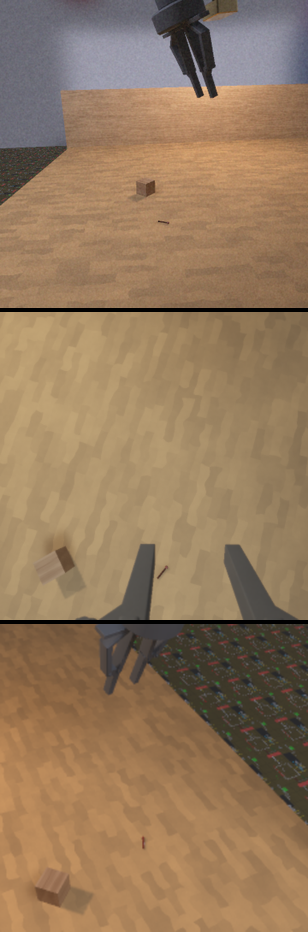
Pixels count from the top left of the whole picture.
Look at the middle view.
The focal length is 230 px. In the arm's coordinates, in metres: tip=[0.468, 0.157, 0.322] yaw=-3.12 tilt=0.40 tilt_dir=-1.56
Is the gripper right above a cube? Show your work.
Cube: at (53, 565)
Where the gripper would land: (176, 518)
Gap right in the image ≈ -0.171 m
Gap up in the image ≈ -0.063 m
Image right, in the arm's axes = (cos(yaw), sin(yaw)) = (cos(-3.12), sin(-3.12)) = (-1.000, -0.022)
Image up, in the arm's axes = (-sin(yaw), cos(yaw)) = (0.022, -1.000)
Move = gap right × image right + gap up × image up = -0.171 × (-1.000, -0.022) + (-0.063) × (0.022, -1.000) = (0.170, 0.067) m
Target = tip + move = (0.468, 0.157) + (0.170, 0.067) = (0.638, 0.224) m
Distance to move = √(0.170² + 0.067²) = 0.183 m
Lined up (within 0.02 m)? 0.183 ≥ 0.02, so no
